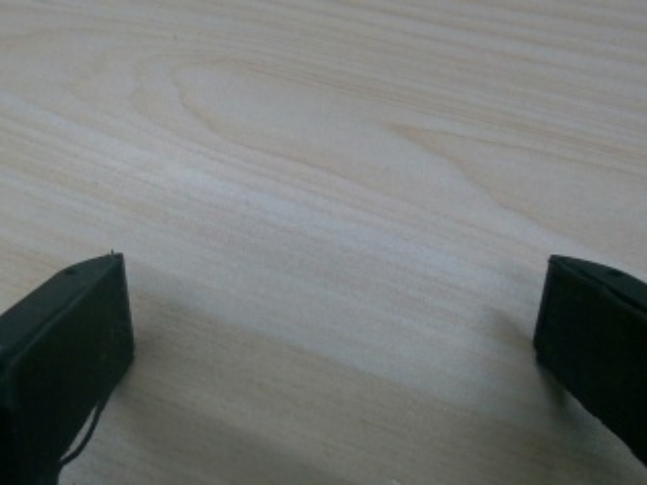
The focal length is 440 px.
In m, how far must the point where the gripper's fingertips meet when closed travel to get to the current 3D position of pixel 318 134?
0.043

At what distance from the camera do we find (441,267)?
112mm

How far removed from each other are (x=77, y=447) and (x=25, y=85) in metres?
0.111

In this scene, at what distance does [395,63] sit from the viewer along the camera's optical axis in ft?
0.472

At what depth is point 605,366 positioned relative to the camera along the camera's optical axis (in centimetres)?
7.7

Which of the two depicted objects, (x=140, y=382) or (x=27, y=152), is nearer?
(x=140, y=382)

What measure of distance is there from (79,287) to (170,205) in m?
0.053

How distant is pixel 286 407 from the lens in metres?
0.094

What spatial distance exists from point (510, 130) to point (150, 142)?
10.6cm

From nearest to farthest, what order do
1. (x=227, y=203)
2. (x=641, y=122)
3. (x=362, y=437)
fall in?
1. (x=362, y=437)
2. (x=227, y=203)
3. (x=641, y=122)

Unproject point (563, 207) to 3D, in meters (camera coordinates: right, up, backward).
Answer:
(0.064, 0.010, -0.122)

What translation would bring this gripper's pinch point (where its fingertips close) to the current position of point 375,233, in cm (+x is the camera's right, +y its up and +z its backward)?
(1.2, 1.1, -0.2)

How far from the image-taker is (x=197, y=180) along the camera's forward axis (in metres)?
0.118

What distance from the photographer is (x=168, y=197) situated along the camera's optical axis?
0.116 metres

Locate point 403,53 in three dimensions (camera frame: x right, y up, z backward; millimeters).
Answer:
(26, 62, -146)

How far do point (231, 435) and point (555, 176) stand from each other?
0.108 metres

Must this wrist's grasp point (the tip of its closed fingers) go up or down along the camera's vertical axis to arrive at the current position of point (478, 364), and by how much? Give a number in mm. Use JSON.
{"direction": "down", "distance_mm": 19}

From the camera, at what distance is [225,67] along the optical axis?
139 mm

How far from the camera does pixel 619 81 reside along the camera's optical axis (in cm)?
14.5

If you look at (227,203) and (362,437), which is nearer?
(362,437)

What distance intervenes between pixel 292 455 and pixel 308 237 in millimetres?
51

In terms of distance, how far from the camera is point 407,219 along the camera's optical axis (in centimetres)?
11.7

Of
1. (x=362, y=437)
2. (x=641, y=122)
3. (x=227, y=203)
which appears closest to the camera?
(x=362, y=437)

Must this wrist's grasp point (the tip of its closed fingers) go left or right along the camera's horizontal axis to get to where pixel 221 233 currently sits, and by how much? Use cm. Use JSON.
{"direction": "left", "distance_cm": 2.7}

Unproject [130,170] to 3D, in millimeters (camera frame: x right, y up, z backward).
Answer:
(-54, 20, -119)
